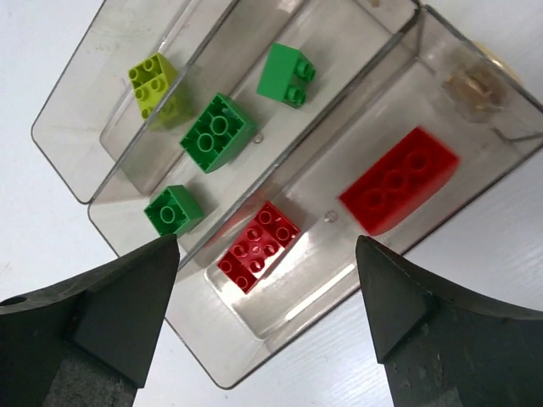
Prompt: From the camera, which is not to the right of the other, the green brick located at x=174, y=212 or the green lego located at x=289, y=71?
Response: the green brick

Prompt: If the photo is flipped horizontally, on which side of the green lego located at x=289, y=71 would the green brick located at x=174, y=212 appear: left or right?
Response: right

Prompt: In a NumPy image array indexed as img[row, col] with row 0 at the top, is the row index of the green brick located at x=174, y=212 smaller than that of the green lego located at x=289, y=71?
Response: no

